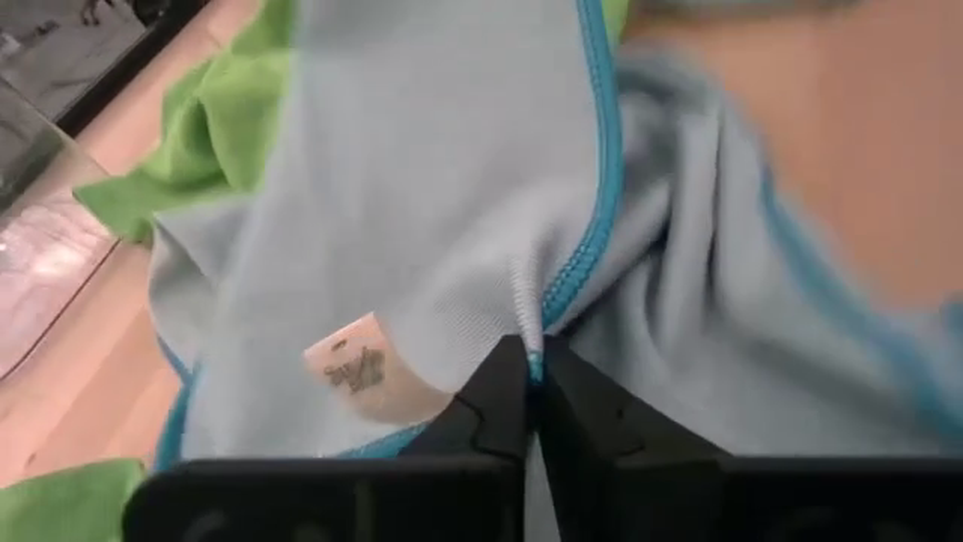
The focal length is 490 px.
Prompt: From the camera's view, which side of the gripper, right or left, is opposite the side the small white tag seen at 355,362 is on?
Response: right

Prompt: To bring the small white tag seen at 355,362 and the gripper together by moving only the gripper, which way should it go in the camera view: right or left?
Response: left

